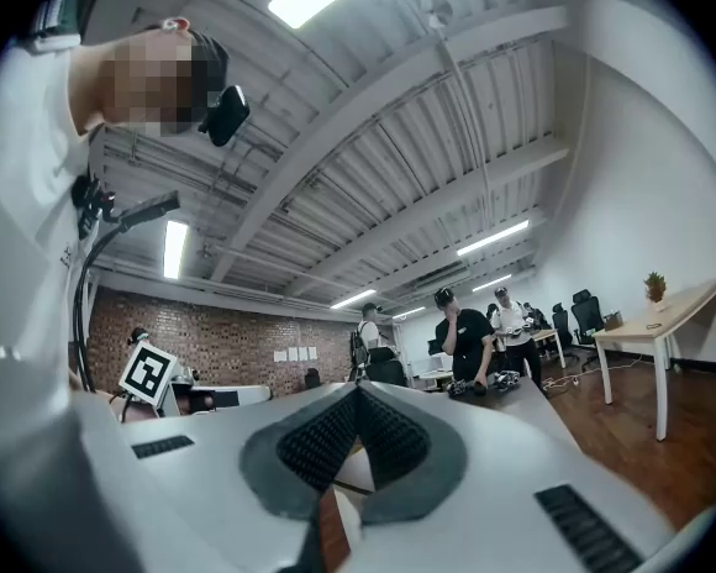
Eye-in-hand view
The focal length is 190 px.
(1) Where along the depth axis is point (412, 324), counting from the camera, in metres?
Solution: About 5.764 m.
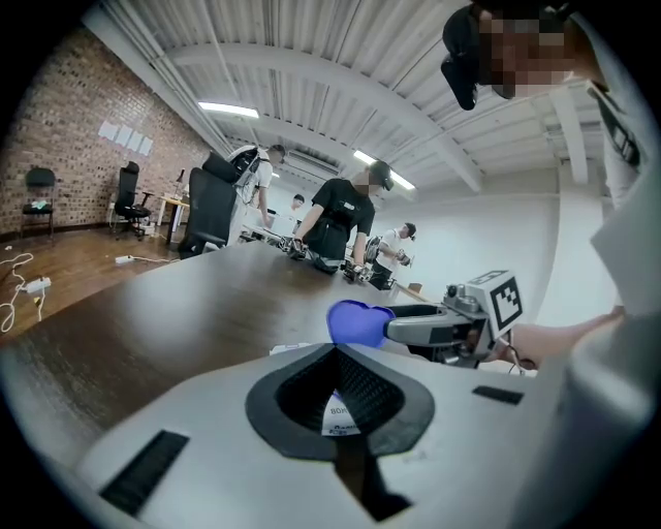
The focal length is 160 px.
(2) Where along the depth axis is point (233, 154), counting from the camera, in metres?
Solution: About 1.327 m.
